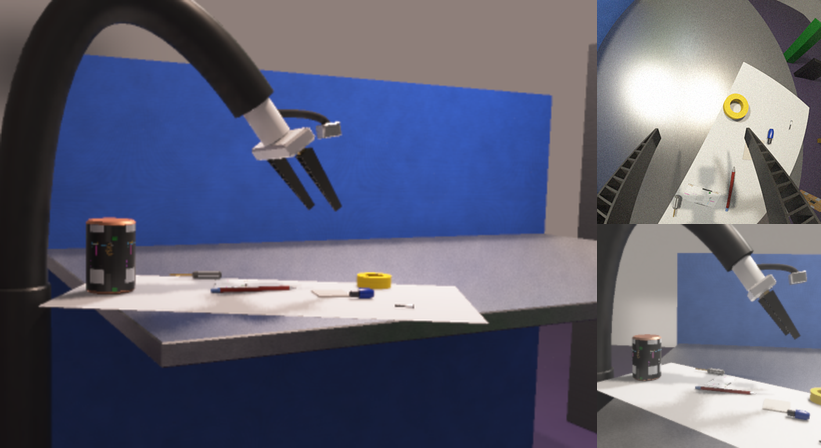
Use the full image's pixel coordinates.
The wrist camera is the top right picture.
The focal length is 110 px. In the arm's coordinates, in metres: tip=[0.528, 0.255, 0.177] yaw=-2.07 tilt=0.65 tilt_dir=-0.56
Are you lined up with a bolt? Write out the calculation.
Bolt: pixel (790, 124)
Going straight down, the gripper lands at: (703, 132)
Offset right in the image ≈ 0.248 m
Offset up in the image ≈ 0.009 m
Image right, in the arm's axes = (cos(yaw), sin(yaw)) = (cos(-2.07), sin(-2.07)) = (-0.479, -0.878)
Image up, in the arm's axes = (-sin(yaw), cos(yaw)) = (0.878, -0.479)
Move = offset right × image right + offset up × image up = 0.248 × (-0.479, -0.878) + 0.009 × (0.878, -0.479) = (-0.111, -0.222) m
Goal = tip + move = (0.528, 0.255) + (-0.111, -0.222) = (0.417, 0.033) m
Distance to move = √((-0.111)² + (-0.222)²) = 0.248 m
Lined up (within 0.02 m)? 0.248 ≥ 0.02, so no
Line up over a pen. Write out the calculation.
Pen: pixel (730, 189)
Going straight down, the gripper lands at: (703, 132)
Offset right in the image ≈ 0.063 m
Offset up in the image ≈ -0.145 m
Image right, in the arm's axes = (cos(yaw), sin(yaw)) = (cos(-2.07), sin(-2.07)) = (-0.479, -0.878)
Image up, in the arm's axes = (-sin(yaw), cos(yaw)) = (0.878, -0.479)
Move = offset right × image right + offset up × image up = 0.063 × (-0.479, -0.878) + (-0.145) × (0.878, -0.479) = (-0.157, 0.014) m
Goal = tip + move = (0.528, 0.255) + (-0.157, 0.014) = (0.371, 0.269) m
Distance to move = √((-0.157)² + 0.014²) = 0.158 m
Lined up before moving (within 0.02 m)? 0.158 ≥ 0.02, so no
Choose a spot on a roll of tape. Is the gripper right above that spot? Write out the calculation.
Roll of tape: pixel (741, 102)
Going straight down, the gripper lands at: (703, 132)
Offset right in the image ≈ 0.088 m
Offset up in the image ≈ 0.068 m
Image right, in the arm's axes = (cos(yaw), sin(yaw)) = (cos(-2.07), sin(-2.07)) = (-0.479, -0.878)
Image up, in the arm's axes = (-sin(yaw), cos(yaw)) = (0.878, -0.479)
Move = offset right × image right + offset up × image up = 0.088 × (-0.479, -0.878) + 0.068 × (0.878, -0.479) = (0.018, -0.110) m
Goal = tip + move = (0.528, 0.255) + (0.018, -0.110) = (0.546, 0.145) m
Distance to move = √(0.018² + (-0.110)²) = 0.111 m
Lined up (within 0.02 m)? 0.111 ≥ 0.02, so no
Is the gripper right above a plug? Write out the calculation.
Plug: pixel (770, 135)
Going straight down, the gripper lands at: (703, 132)
Offset right in the image ≈ 0.162 m
Offset up in the image ≈ -0.015 m
Image right, in the arm's axes = (cos(yaw), sin(yaw)) = (cos(-2.07), sin(-2.07)) = (-0.479, -0.878)
Image up, in the arm's axes = (-sin(yaw), cos(yaw)) = (0.878, -0.479)
Move = offset right × image right + offset up × image up = 0.162 × (-0.479, -0.878) + (-0.015) × (0.878, -0.479) = (-0.091, -0.135) m
Goal = tip + move = (0.528, 0.255) + (-0.091, -0.135) = (0.437, 0.120) m
Distance to move = √((-0.091)² + (-0.135)²) = 0.163 m
Lined up (within 0.02 m)? 0.163 ≥ 0.02, so no
